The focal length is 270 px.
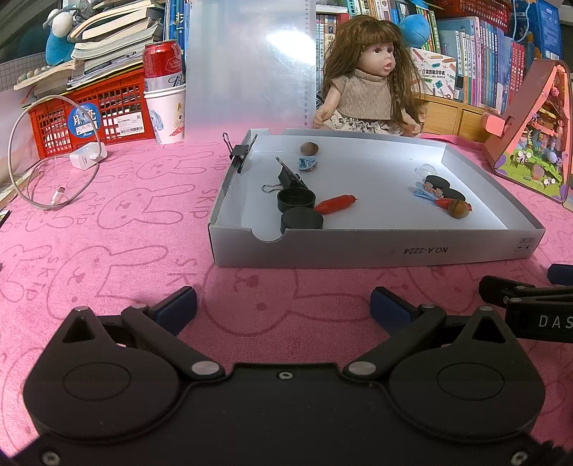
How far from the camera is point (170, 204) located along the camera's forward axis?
248 mm

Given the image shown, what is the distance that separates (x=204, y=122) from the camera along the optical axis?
0.409 metres

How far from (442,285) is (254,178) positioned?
21.0 centimetres

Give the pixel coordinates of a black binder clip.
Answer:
[289, 177]

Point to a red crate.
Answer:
(85, 114)

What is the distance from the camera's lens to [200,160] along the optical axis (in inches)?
13.44

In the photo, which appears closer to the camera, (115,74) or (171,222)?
(171,222)

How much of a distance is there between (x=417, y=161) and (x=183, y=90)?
390mm

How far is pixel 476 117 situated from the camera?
449mm

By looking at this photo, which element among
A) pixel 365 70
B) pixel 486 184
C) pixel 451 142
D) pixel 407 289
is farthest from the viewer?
pixel 451 142

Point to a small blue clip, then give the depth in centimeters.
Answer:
(307, 163), 29.4 centimeters

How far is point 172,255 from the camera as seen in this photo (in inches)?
7.42

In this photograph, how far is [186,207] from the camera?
0.799 ft

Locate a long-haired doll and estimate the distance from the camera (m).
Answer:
[369,89], 0.382 m

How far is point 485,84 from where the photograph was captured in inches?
17.39

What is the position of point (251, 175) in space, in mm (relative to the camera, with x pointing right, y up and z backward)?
(-37, 55, -288)

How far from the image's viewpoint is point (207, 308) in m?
0.151

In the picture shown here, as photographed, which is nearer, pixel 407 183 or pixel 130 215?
pixel 130 215

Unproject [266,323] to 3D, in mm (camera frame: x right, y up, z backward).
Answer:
(-11, -55, -144)

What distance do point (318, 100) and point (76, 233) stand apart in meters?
0.398

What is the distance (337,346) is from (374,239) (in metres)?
0.070
